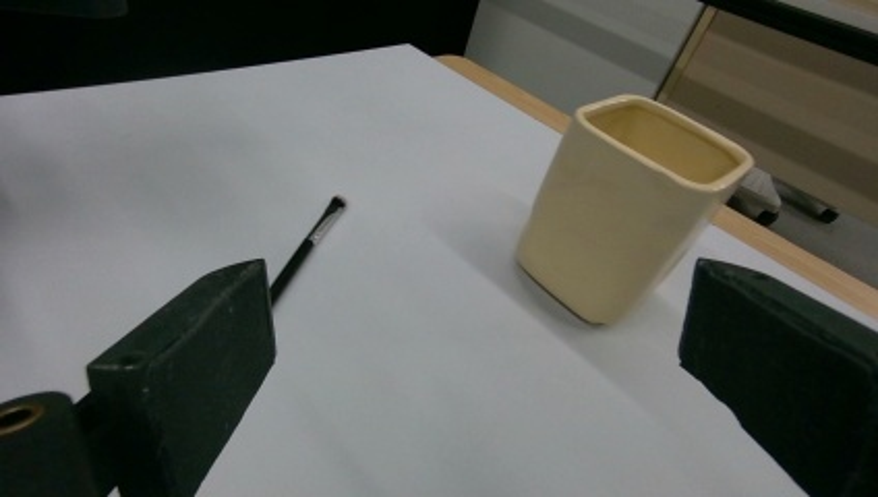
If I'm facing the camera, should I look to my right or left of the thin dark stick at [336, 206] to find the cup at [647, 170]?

left

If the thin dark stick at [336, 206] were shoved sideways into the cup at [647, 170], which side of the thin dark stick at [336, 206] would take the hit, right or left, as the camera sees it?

right

